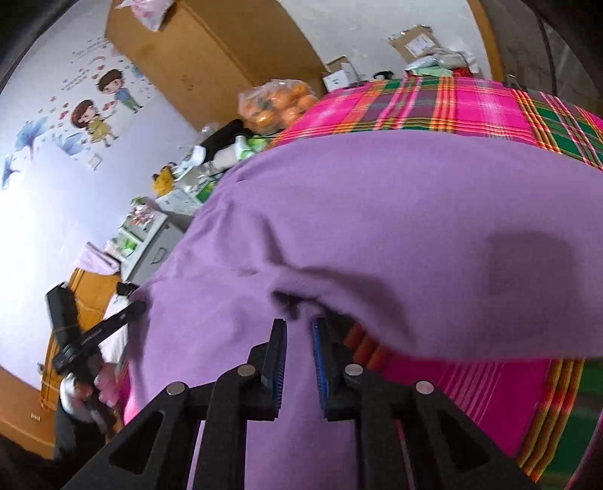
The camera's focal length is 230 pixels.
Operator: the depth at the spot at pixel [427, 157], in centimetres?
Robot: The spot at pixel [427, 157] has a depth from the camera of 15.9 cm.
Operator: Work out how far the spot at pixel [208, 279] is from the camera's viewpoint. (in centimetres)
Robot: From the viewpoint of this photo, the spot at pixel [208, 279] is 23.6 cm away.
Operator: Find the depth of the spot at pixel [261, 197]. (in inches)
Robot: The spot at pixel [261, 197] is at a depth of 10.2 in.
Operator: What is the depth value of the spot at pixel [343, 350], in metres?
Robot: The spot at pixel [343, 350] sits 0.091 m from the camera.
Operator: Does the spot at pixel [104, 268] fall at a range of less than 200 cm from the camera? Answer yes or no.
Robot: Yes.
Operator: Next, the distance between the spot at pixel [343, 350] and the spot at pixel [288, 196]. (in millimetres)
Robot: The real-world distance between the spot at pixel [343, 350] and the spot at pixel [288, 196] is approximately 180 mm.
